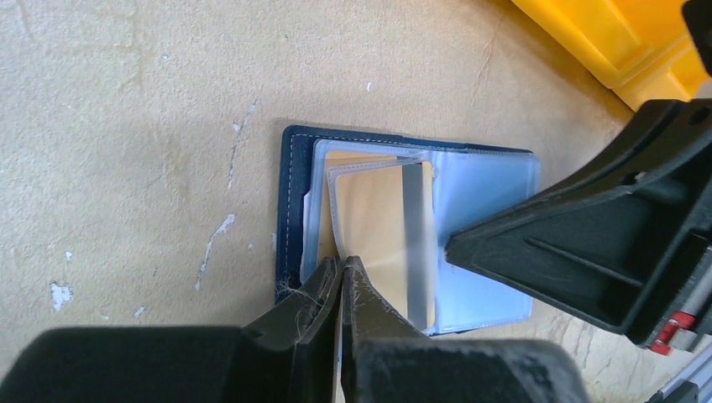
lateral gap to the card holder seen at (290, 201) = left: 2.1 cm
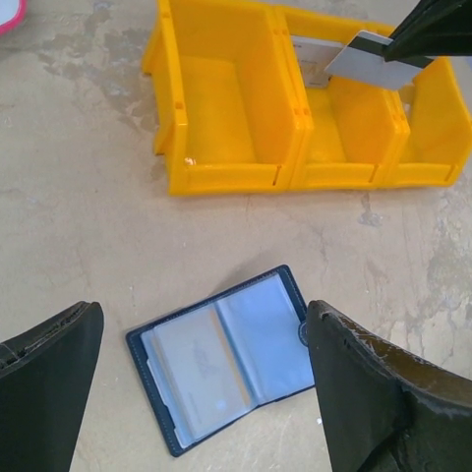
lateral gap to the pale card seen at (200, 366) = left: 1.2 cm
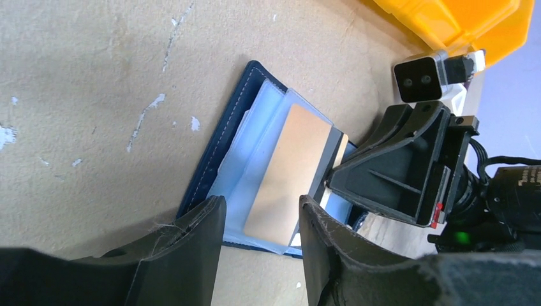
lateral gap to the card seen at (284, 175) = right: 1.4 cm
